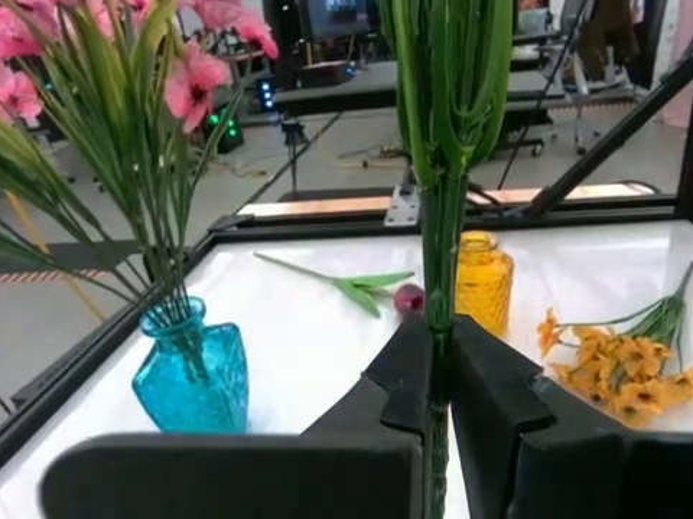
[request] Which is closest to the camera between the surface at (52, 297) and the amber vase seen at (482, 281)?
[reply] It's the amber vase seen at (482, 281).
[request] Which has the larger distance to the camera, the surface at (345, 385) or the surface at (12, 28)?
[reply] The surface at (345, 385) sits farther back.
[request] what is distance of the surface at (41, 55) to the camera
[reply] Maybe 24.6 centimetres.
[request] How far back from the surface at (381, 365) is the surface at (9, 75) along the optical axis?
[reply] by 15.7 centimetres
[request] If you stretched a string from the amber vase seen at (482, 281) straight to the surface at (12, 28), how long would it be?
[reply] About 37.2 centimetres apart.
[request] Is the surface at (280, 306) less than 45 centimetres away from where the picture was taken? Reply YES or NO.
[reply] NO
[request] Could you tell me how far apart the surface at (381, 365) and the surface at (9, 75) really are?
[reply] Around 24.9 centimetres, point to point.
